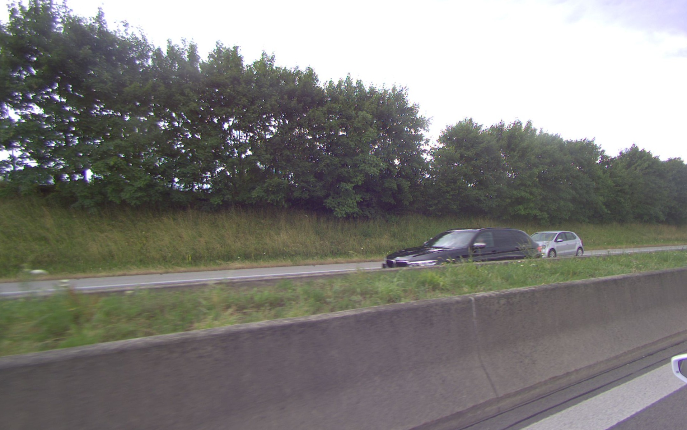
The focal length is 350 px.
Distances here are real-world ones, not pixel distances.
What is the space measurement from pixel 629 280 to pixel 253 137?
20.1 metres

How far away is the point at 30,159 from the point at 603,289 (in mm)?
23811

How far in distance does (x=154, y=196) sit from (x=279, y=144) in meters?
7.31

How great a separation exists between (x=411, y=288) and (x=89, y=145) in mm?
18874

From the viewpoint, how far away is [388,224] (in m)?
26.3

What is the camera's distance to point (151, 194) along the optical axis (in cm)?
1809

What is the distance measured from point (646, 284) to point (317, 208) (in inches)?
863

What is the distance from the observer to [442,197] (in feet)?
93.7

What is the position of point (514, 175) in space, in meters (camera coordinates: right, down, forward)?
(16.05, -3.55, 33.03)

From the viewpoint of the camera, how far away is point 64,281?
10.5 m

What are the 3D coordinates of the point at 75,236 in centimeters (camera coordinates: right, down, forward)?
(-1215, 95, 1610)

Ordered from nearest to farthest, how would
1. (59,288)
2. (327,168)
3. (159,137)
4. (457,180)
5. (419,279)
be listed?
(419,279) → (59,288) → (159,137) → (327,168) → (457,180)

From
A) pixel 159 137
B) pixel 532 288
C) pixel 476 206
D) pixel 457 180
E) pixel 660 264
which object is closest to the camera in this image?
pixel 532 288

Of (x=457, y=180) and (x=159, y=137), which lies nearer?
(x=159, y=137)

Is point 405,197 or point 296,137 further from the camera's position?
point 405,197

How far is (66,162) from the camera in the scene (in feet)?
55.4

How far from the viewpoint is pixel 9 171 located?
53.5ft

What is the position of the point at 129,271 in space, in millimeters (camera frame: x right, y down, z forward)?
(-7636, 1941, 12679)

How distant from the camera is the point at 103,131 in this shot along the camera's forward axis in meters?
18.6

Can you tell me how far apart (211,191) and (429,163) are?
17.0 metres

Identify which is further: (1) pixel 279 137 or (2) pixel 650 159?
(2) pixel 650 159

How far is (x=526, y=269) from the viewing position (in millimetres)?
5060

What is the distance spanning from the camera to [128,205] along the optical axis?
19554 mm
